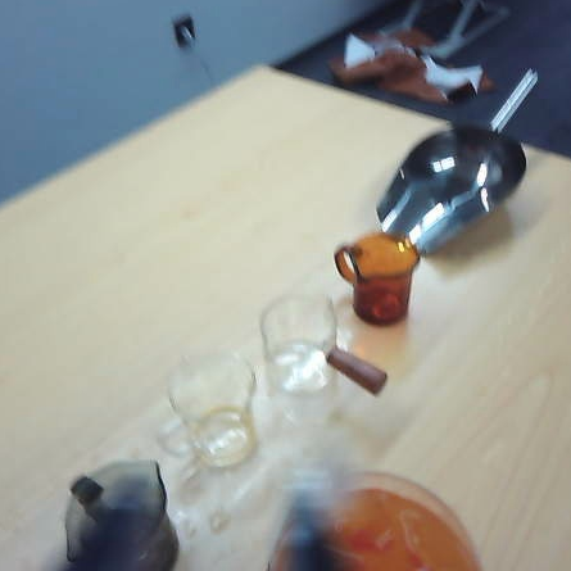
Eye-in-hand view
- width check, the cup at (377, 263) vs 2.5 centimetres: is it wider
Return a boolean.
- True
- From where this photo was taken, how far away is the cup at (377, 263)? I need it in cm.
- 49.9 centimetres or so.
